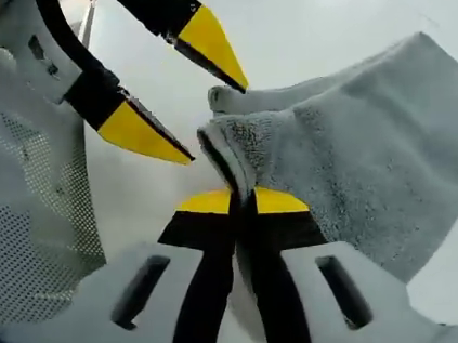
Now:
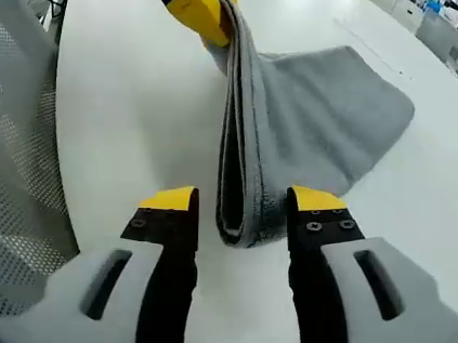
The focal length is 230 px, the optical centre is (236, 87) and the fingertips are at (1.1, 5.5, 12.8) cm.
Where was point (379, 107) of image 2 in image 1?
out of view
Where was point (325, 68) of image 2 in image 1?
[400, 73]
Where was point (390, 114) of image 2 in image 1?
out of view
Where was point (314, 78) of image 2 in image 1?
[395, 95]
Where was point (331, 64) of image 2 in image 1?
[407, 66]
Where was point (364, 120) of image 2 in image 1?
[455, 133]
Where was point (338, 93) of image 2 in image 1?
[421, 105]
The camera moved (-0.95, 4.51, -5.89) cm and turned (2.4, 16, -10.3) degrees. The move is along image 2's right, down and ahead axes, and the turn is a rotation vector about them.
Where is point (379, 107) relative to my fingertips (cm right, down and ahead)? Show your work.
In image 1: out of view, so can't triangulate
Depth by eye: about 25.4 cm
Right of the camera: about 18.5 cm
Down from the camera: about 2.6 cm
From the fingertips = (right, down, depth) - fingertips = (18.5, 2.6, 25.4) - (1.1, 5.5, 12.8) = (17.4, -2.9, 12.6) cm
Between the fingers? no
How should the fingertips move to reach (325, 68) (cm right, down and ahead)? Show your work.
In image 1: (400, 73)
Lens distortion: too large to triangulate
Depth by eye: about 28.6 cm
Right of the camera: about 11.7 cm
Down from the camera: about -2.5 cm
From the fingertips = (right, down, depth) - fingertips = (11.7, -2.5, 28.6) - (1.1, 5.5, 12.8) = (10.6, -8.0, 15.8) cm
Between the fingers? no
